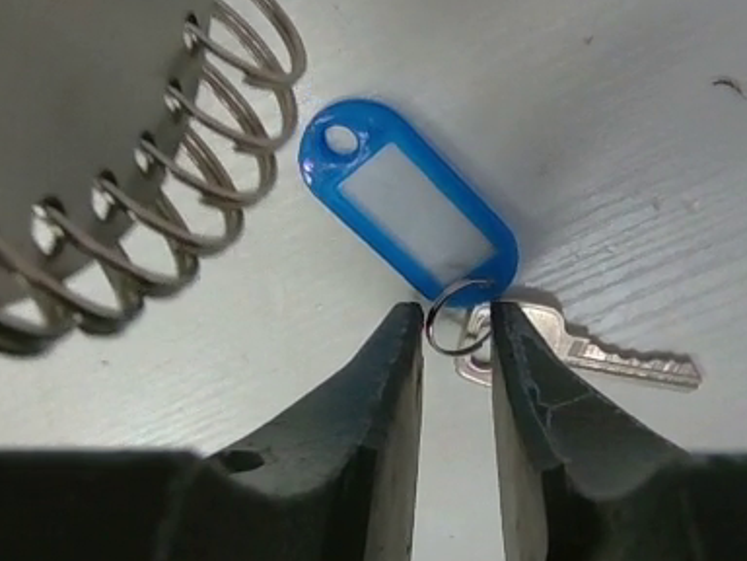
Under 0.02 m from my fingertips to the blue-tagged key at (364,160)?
No
